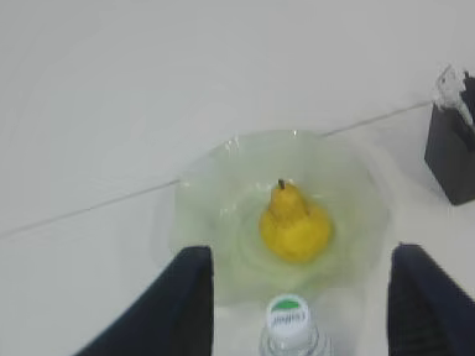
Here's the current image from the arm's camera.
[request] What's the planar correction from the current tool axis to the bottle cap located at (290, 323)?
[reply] 0.3 cm to the left / 20.1 cm down
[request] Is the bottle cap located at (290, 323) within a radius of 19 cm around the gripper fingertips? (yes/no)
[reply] no
